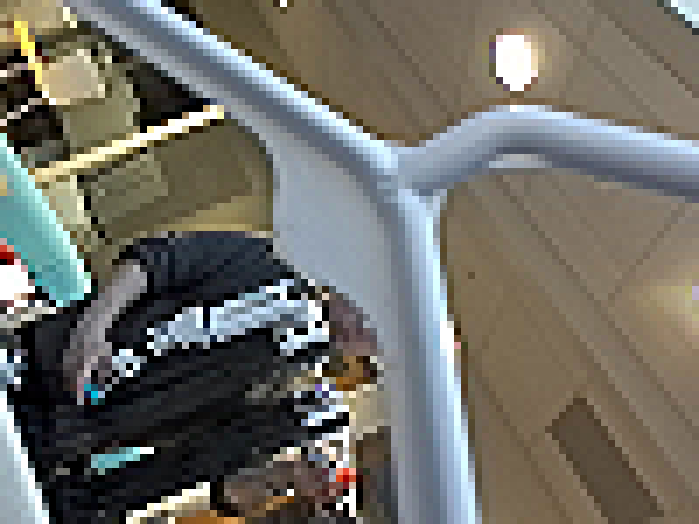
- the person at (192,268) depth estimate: 117.7 cm
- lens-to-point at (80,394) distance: 102.7 cm
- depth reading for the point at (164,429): 107.4 cm
